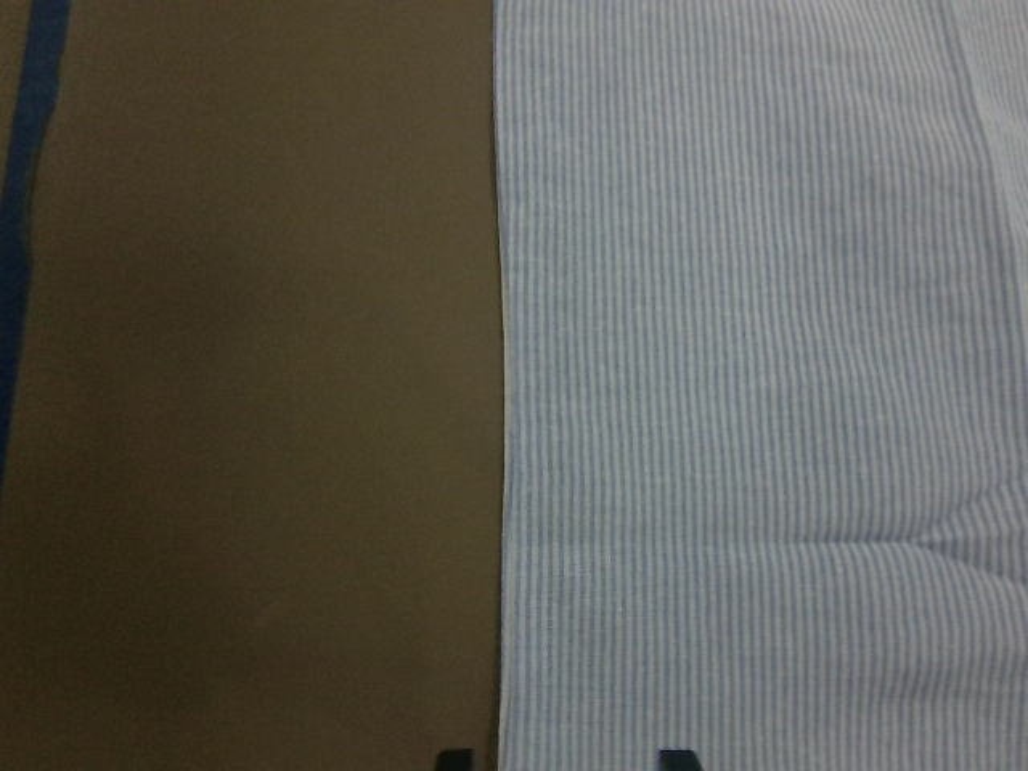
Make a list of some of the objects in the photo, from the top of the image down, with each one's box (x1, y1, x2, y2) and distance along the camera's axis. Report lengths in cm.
- striped fabric cloth: [495, 0, 1028, 771]; 19.4 cm
- dark blue strap: [0, 0, 71, 483]; 19.0 cm

